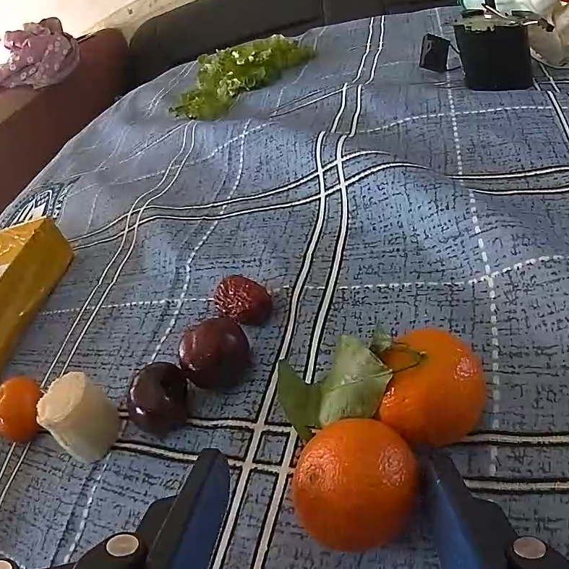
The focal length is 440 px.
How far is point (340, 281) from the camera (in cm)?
19.5
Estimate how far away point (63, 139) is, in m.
1.245
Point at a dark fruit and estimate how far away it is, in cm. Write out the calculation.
Location: (214, 345)
Opposite edges: (198, 322), (230, 386)
Span in the image = √((230 - 198)² + (386 - 322)²) = 72 px
Real span ≈ 2.8 cm
Distance = focal length · real span / span in the image = 440 · 2.8 / 72 = 17.1 cm
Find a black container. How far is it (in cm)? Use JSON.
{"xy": [492, 45], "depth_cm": 24.3}
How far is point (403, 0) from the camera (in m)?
1.013
